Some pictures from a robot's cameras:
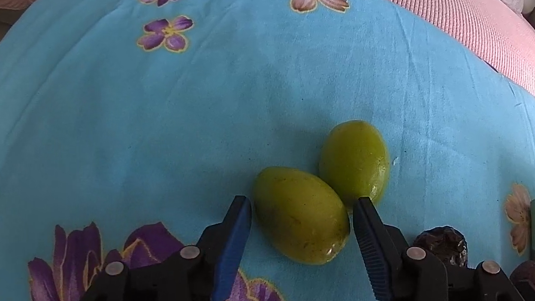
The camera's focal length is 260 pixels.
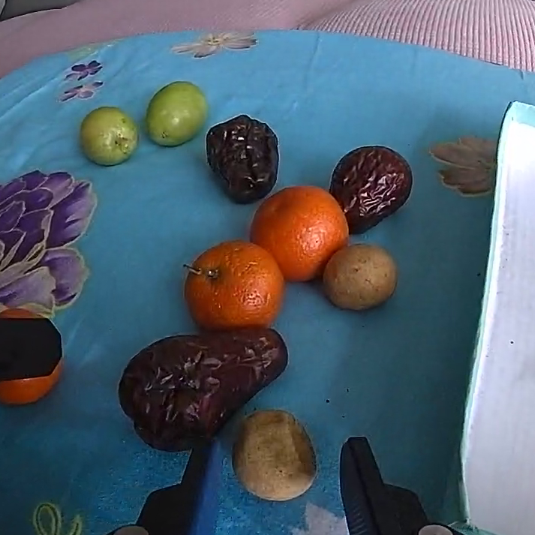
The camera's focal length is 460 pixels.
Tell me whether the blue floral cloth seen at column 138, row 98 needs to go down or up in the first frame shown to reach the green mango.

down

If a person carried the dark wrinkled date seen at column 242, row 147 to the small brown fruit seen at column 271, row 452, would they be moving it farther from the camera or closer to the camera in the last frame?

closer

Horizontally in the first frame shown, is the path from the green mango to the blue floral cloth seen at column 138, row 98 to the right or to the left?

left

